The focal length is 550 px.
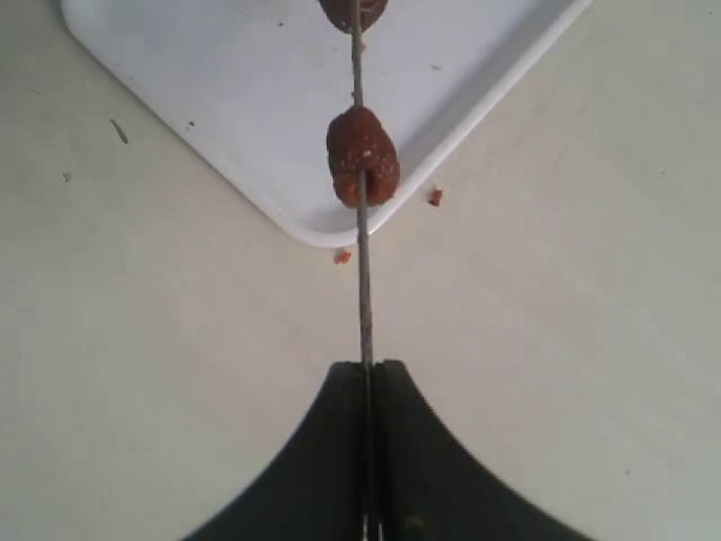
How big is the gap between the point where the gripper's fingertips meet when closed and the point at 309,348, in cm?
12.8

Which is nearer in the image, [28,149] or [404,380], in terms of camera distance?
[404,380]

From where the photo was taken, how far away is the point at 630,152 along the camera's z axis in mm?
257

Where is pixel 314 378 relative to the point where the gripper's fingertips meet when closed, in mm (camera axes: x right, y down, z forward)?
(-21, 23, 123)

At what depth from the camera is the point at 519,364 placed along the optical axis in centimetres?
24.3

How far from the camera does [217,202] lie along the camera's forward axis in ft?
0.843

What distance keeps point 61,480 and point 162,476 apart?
0.043 metres

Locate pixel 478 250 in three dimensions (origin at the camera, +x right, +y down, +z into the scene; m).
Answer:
(0.054, 0.001, 0.251)

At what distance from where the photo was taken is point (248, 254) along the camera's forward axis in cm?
25.3

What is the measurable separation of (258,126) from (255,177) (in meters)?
0.025

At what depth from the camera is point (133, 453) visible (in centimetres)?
24.0

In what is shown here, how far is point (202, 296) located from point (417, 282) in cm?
9.7

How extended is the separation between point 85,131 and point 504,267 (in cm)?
20.5

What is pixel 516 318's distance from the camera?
0.807 feet

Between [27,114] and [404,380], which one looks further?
[27,114]

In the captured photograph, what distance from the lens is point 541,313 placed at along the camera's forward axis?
0.807 feet

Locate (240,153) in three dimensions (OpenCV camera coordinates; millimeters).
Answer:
(-55, -44, 259)

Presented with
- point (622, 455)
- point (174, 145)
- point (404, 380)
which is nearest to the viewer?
point (404, 380)

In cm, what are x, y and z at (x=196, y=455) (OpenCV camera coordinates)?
(-6.9, 8.9, 23.9)

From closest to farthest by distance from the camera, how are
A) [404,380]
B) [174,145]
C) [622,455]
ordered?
[404,380] → [622,455] → [174,145]

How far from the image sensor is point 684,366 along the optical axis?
241 mm

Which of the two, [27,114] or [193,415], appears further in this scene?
[27,114]

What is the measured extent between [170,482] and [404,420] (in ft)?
0.609

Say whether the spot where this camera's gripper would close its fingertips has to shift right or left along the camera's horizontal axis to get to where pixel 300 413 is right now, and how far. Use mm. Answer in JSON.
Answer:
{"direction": "left", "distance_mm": 27}

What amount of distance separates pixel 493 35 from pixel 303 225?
12.9 centimetres

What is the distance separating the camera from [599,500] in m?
0.233

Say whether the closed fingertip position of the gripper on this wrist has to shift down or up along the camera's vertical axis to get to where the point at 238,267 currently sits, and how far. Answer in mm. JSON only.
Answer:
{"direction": "up", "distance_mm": 25}
